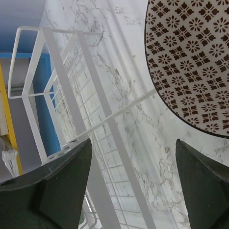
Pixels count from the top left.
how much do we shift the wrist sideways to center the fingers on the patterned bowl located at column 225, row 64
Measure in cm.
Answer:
right: 6.4 cm
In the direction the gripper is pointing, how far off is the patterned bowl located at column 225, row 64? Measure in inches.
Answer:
1.3 in
